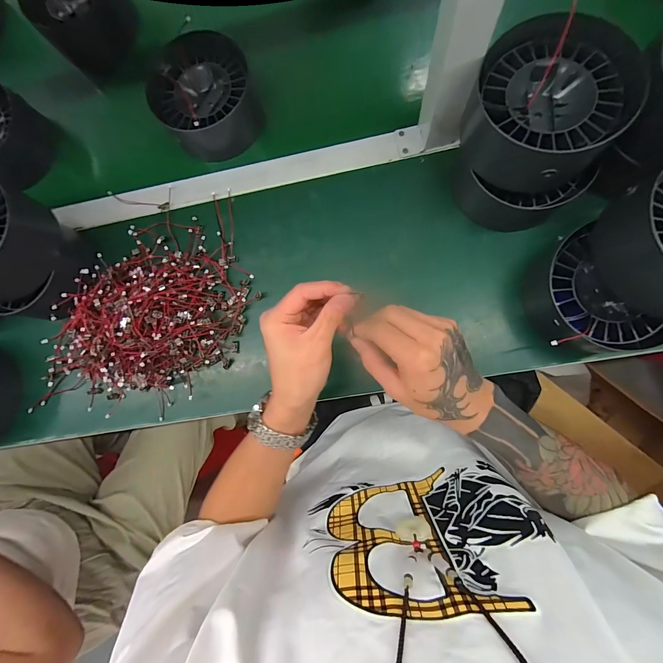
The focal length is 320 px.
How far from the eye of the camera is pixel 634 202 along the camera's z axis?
1.007ft

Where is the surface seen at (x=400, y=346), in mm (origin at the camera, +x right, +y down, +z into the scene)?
(52, 11, 241)

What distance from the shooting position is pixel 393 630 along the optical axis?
18.4 centimetres

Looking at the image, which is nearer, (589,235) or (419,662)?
(419,662)

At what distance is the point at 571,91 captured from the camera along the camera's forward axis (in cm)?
31.2

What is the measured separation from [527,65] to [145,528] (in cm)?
88.8

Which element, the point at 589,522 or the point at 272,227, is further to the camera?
the point at 272,227

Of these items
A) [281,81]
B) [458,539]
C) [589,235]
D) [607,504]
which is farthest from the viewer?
[281,81]

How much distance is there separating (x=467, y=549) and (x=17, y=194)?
1.937 feet

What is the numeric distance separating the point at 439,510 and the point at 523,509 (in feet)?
0.236

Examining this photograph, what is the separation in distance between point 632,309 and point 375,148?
0.357m

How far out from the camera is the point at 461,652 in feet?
0.564

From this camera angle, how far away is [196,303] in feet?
1.393

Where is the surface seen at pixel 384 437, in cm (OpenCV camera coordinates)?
(7.3, 14.6, 44.5)

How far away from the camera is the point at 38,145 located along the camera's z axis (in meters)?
0.499

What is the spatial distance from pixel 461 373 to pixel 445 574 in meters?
0.139

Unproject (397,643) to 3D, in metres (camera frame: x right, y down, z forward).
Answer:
(0.036, 0.172, 0.178)

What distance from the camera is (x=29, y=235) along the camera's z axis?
0.374 meters

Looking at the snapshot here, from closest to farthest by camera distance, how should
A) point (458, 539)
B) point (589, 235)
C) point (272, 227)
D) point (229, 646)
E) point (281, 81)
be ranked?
1. point (229, 646)
2. point (458, 539)
3. point (589, 235)
4. point (272, 227)
5. point (281, 81)

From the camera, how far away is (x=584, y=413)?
88.2 cm

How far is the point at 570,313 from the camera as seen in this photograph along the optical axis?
0.350m

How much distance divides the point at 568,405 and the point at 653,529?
0.728 m

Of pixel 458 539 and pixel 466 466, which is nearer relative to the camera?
pixel 458 539
